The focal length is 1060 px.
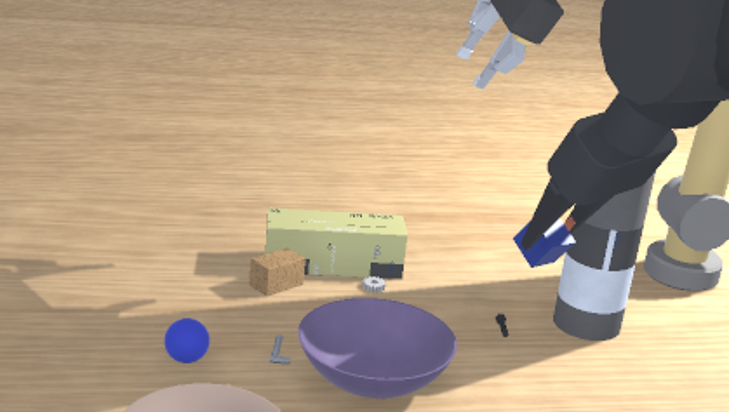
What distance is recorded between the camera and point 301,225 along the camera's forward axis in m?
1.42

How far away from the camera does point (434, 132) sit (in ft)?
6.66

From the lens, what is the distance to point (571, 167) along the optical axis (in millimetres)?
903

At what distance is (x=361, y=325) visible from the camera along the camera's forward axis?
1.27 m

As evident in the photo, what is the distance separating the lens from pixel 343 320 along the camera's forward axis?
49.76 inches

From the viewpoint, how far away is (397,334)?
49.88 inches

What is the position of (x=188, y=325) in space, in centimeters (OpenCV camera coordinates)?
(-19.8, 13.6, 118.9)

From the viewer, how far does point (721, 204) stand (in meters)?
1.46

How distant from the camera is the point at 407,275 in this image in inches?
57.69

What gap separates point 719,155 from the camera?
4.725 ft
